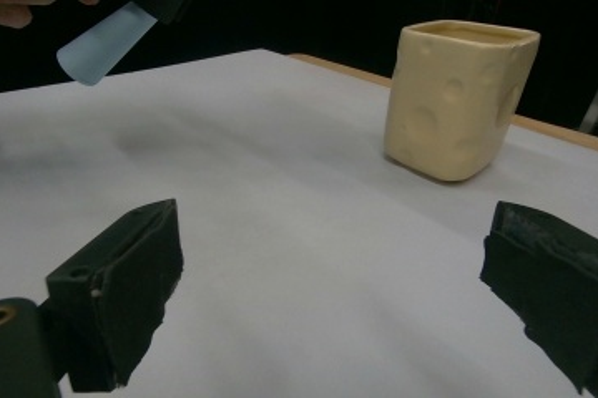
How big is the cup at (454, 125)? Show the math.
Real size ≈ 13.6 cm
Edge pixels: (445, 180), (472, 23)
Size in pixels = √((472 - 445)² + (180 - 23)²) = 159 px
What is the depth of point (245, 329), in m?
0.184
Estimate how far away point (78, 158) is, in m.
0.330
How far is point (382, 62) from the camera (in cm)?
150.9
